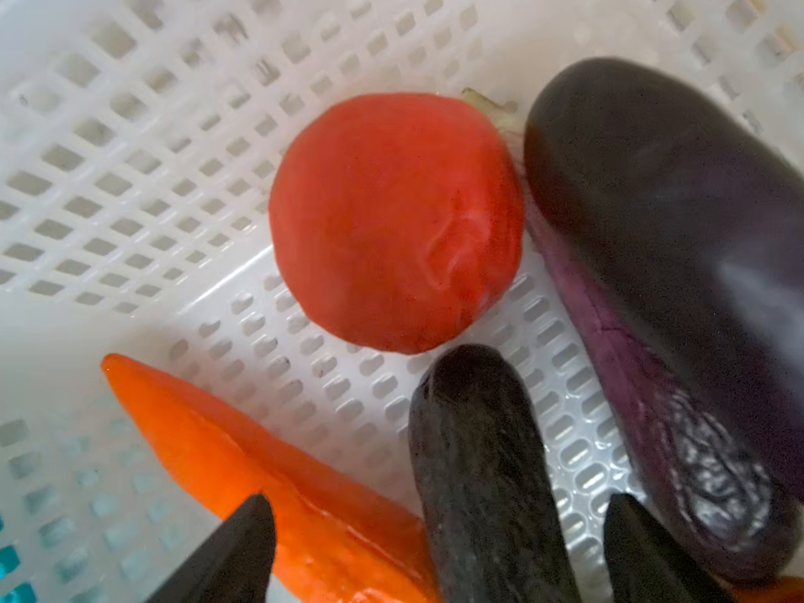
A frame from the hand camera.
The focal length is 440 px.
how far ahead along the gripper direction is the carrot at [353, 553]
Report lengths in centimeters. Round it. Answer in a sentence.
Along the tool axis, the carrot at [353, 553] sits beyond the tool tip by 2cm.
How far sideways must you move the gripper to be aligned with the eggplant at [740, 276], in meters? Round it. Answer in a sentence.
The side offset from the fingertips to the eggplant at [740, 276] works out to 0.06m right.
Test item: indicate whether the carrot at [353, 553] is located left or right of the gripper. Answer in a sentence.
Compared with the jaws, the carrot at [353, 553] is off to the left.
